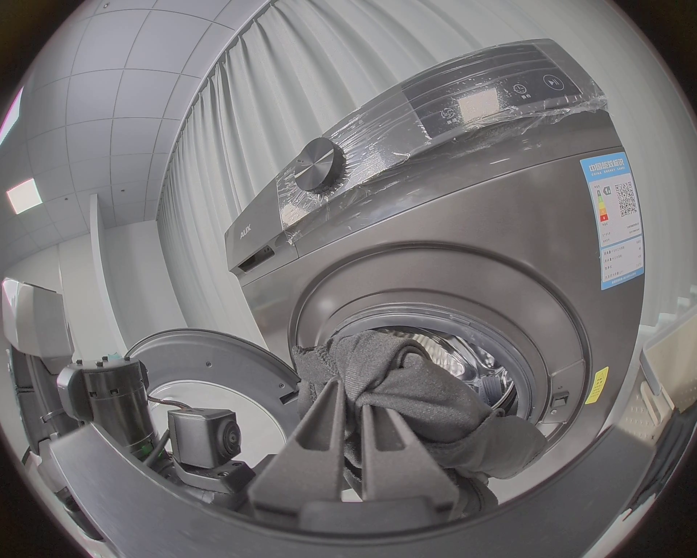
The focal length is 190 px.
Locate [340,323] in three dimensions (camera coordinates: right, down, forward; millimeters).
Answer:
(-12, 62, 253)

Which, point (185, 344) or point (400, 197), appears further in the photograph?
point (185, 344)

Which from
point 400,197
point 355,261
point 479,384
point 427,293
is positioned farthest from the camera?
point 479,384

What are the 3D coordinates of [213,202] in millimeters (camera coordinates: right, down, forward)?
(-1103, -609, 1265)

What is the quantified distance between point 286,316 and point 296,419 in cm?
19.9

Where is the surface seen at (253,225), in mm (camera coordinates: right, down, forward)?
(-152, -84, 276)

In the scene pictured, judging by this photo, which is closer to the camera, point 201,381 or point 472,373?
point 201,381

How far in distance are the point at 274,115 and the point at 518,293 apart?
4.182ft

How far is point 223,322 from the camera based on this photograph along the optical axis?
177.1cm

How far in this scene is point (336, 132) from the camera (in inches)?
6.78

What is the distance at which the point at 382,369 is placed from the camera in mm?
69

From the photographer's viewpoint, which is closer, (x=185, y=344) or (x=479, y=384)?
(x=185, y=344)

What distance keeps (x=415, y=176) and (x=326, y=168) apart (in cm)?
8.3

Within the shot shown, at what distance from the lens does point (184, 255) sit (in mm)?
2009

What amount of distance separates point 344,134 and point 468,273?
0.604ft

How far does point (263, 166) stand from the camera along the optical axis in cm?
90.8

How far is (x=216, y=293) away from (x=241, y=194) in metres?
1.134

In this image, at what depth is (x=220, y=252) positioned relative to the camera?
1.391m

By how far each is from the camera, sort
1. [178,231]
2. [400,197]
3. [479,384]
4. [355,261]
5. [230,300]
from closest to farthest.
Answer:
[400,197] < [355,261] < [479,384] < [230,300] < [178,231]

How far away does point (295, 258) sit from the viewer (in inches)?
9.71

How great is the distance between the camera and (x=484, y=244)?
0.445ft

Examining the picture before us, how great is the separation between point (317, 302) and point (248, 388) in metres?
0.200

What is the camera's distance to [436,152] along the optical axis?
0.416ft
